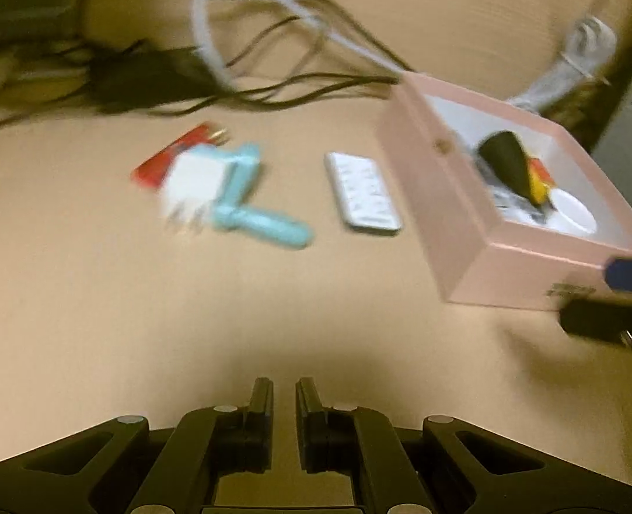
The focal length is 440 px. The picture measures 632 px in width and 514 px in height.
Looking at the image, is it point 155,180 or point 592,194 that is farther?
point 592,194

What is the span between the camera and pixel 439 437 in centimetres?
8.2

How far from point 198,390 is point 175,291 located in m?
0.055

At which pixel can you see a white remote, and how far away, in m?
[362,193], 0.302 m

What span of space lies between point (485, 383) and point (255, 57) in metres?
0.348

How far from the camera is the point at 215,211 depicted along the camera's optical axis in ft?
0.782

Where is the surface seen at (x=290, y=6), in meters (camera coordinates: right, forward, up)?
(-0.019, 0.346, 0.225)

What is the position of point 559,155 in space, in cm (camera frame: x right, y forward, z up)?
(25.4, 39.7, 10.8)

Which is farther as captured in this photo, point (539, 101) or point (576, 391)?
point (539, 101)

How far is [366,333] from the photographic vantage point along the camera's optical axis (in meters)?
0.227

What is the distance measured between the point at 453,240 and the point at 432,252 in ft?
0.086

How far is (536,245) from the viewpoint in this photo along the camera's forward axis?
9.03 inches

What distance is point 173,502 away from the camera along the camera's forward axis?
6.0cm

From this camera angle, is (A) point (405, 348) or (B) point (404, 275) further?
(B) point (404, 275)

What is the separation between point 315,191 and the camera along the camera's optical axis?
299 mm

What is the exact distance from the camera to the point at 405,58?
41.7cm

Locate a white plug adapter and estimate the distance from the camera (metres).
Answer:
[192,184], 0.239 metres

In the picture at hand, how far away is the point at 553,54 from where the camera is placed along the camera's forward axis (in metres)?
0.425

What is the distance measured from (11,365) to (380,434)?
165 millimetres

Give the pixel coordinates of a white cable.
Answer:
[199, 18]

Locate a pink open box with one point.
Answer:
(460, 225)
